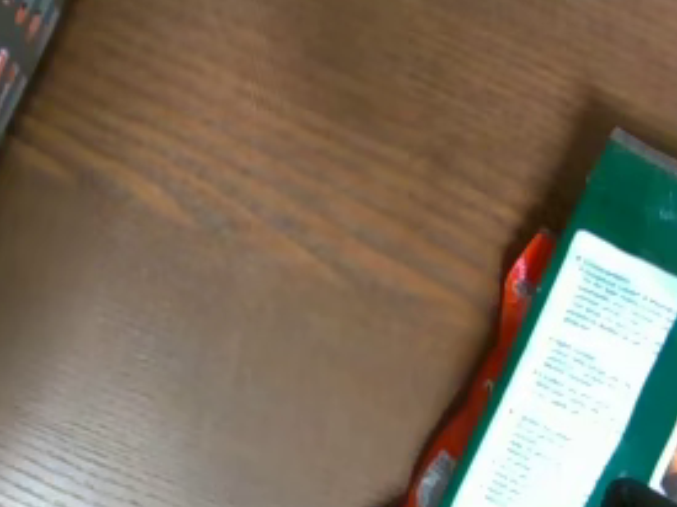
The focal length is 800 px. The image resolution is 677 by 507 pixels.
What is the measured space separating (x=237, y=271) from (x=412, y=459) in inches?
4.66

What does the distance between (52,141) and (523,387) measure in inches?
9.15

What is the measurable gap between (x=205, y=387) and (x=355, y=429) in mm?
72

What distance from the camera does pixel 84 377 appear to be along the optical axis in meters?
0.355

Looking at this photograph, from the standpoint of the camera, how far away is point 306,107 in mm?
375

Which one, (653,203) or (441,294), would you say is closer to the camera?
(653,203)

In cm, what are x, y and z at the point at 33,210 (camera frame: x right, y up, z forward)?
(-14.0, 2.0, 35.4)

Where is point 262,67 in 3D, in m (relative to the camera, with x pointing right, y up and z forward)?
(-0.037, 0.087, 0.373)

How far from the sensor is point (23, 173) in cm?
35.4

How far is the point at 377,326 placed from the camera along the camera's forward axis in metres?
0.376

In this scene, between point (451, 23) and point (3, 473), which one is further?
point (451, 23)

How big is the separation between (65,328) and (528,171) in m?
0.229

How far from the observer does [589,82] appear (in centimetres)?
39.6

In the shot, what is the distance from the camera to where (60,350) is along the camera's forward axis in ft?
1.162

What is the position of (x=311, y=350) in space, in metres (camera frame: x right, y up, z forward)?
(-0.013, -0.045, 0.371)

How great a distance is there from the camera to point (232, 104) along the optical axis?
37.0 centimetres

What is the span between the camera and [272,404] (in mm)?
368

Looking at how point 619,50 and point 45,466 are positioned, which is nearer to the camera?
point 45,466

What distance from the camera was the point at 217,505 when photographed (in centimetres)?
36.2

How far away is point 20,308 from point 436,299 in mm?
192

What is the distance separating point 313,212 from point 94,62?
0.124 meters
